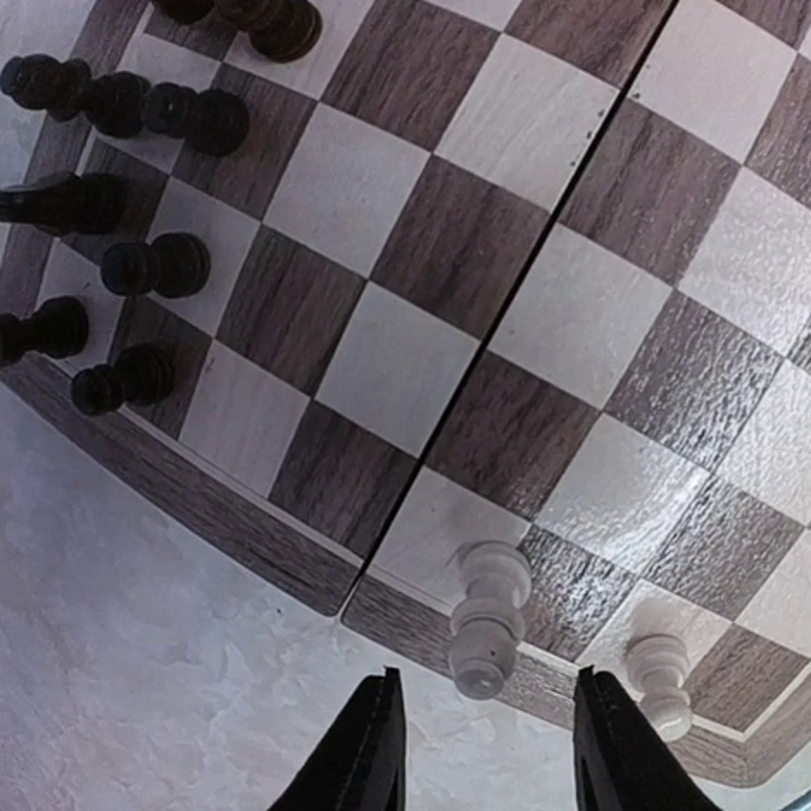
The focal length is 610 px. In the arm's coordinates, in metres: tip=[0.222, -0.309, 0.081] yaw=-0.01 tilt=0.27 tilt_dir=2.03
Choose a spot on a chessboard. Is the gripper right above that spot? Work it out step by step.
Chessboard: pixel (594, 268)
Spot straight below the gripper: (492, 670)
Offset right in the image ≈ 0.018 m
Offset up in the image ≈ 0.069 m
Image right, in the arm's axes = (cos(yaw), sin(yaw)) = (cos(-0.01), sin(-0.01)) = (1.000, -0.010)
Image up, in the arm's axes = (-sin(yaw), cos(yaw)) = (0.010, 1.000)
Move = offset right * image right + offset up * image up = 0.018 * (1.000, -0.010) + 0.069 * (0.010, 1.000) = (0.019, 0.069) m
Goal = tip + move = (0.222, -0.309) + (0.019, 0.069) = (0.241, -0.240) m
Length of the move = sqrt(0.019^2 + 0.069^2) = 0.072 m
Lined up (within 0.02 m)? 0.072 >= 0.02, so no
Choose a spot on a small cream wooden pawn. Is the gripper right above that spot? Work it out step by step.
Small cream wooden pawn: pixel (487, 622)
Spot straight below the gripper: (492, 670)
Offset right in the image ≈ -0.002 m
Offset up in the image ≈ 0.005 m
Image right, in the arm's axes = (cos(yaw), sin(yaw)) = (cos(-0.01), sin(-0.01)) = (1.000, -0.010)
Image up, in the arm's axes = (-sin(yaw), cos(yaw)) = (0.010, 1.000)
Move = offset right * image right + offset up * image up = -0.002 * (1.000, -0.010) + 0.005 * (0.010, 1.000) = (-0.002, 0.005) m
Goal = tip + move = (0.222, -0.309) + (-0.002, 0.005) = (0.220, -0.304) m
Length of the move = sqrt((-0.002)^2 + 0.005^2) = 0.005 m
Lined up (within 0.02 m)? 0.005 < 0.02, so yes
